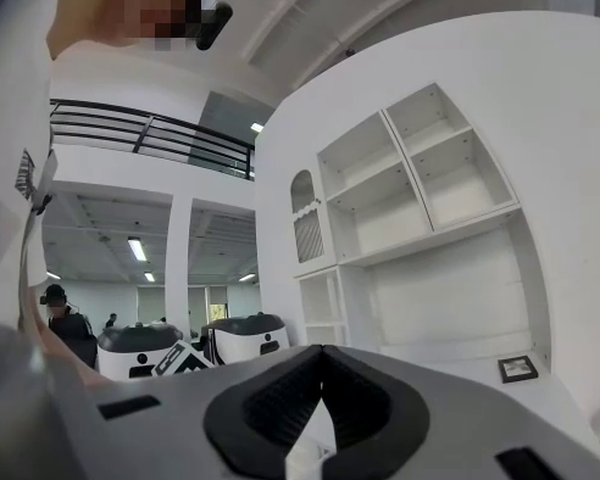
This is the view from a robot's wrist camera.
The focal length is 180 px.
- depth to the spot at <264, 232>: 6.8 ft
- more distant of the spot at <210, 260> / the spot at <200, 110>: the spot at <210, 260>
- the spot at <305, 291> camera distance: 3.1 ft
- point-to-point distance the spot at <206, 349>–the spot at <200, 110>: 11.9 ft
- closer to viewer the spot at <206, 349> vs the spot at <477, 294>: the spot at <477, 294>
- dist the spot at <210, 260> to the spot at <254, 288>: 10.3 ft
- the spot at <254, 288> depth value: 23.6 ft
